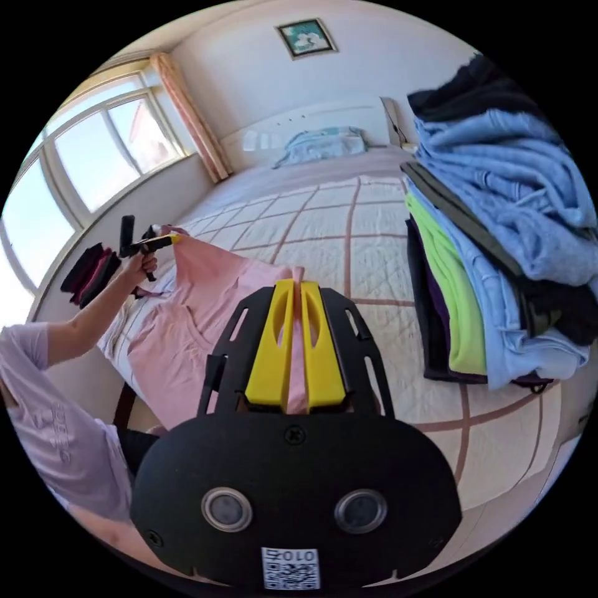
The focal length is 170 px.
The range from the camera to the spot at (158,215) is 44 inches.
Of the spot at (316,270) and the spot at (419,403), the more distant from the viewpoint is the spot at (316,270).
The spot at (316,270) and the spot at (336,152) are 51 inches apart.
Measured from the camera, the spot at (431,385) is 7 inches away.
